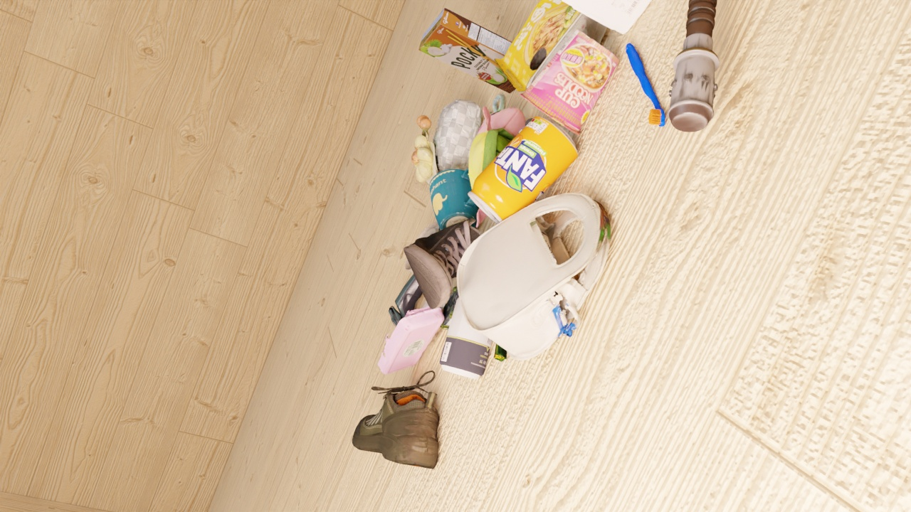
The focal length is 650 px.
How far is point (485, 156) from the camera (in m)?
0.965
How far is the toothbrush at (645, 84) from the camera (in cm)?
76.9
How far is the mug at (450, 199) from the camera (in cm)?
112.8
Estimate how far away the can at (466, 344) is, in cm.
91.7
